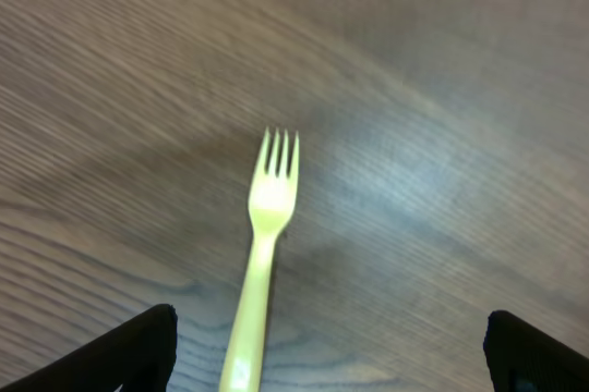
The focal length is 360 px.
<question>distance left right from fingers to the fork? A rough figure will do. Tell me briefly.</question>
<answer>Around 3 centimeters to the left.</answer>
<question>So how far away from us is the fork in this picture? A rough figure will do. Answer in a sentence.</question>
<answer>It's 20 centimeters away.</answer>
